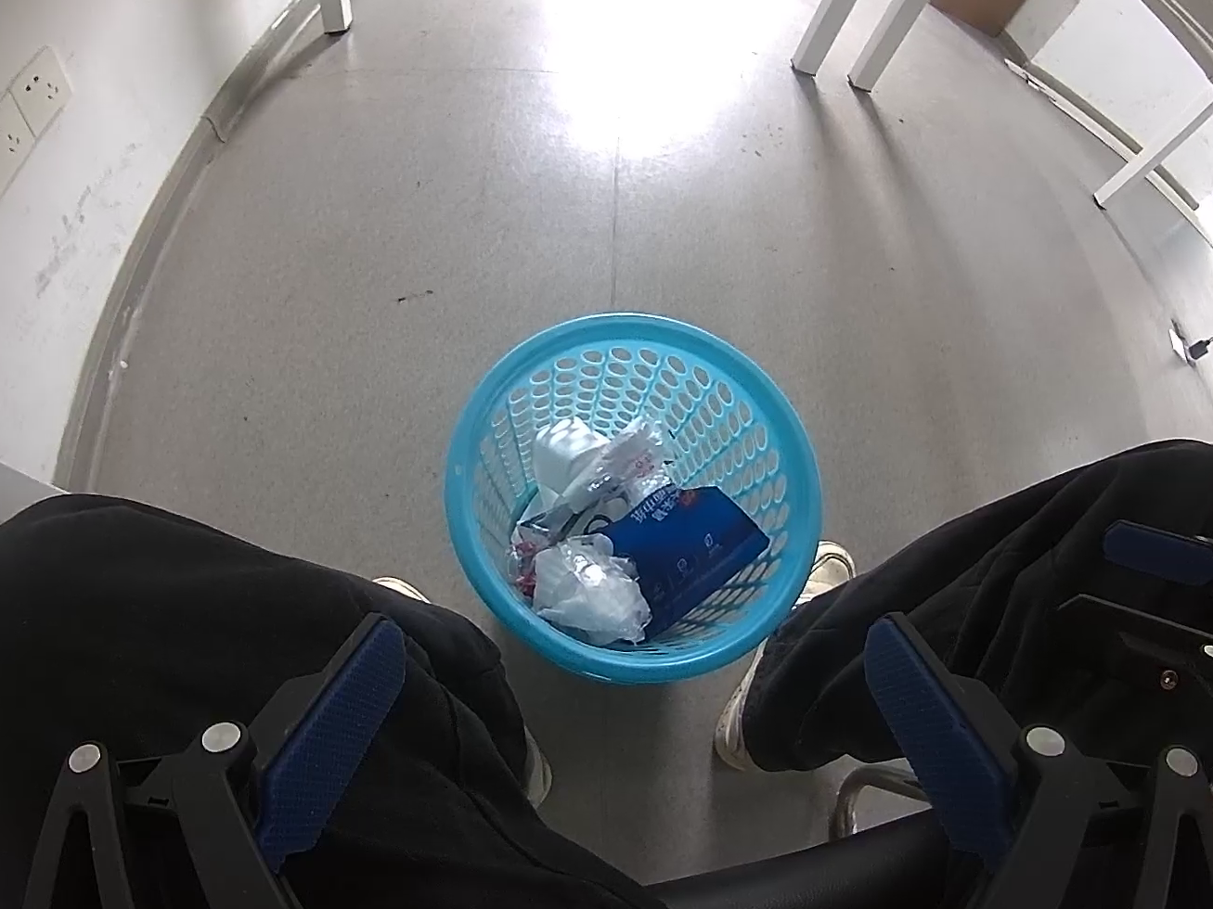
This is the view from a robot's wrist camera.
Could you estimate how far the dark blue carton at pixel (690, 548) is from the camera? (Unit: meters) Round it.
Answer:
~0.44 m
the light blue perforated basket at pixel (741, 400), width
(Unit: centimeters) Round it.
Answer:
~26 cm
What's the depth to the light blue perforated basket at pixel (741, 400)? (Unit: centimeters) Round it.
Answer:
~44 cm
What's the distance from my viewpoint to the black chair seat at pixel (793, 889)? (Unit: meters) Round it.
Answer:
~0.19 m
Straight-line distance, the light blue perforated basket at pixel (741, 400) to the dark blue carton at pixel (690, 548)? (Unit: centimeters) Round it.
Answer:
~12 cm
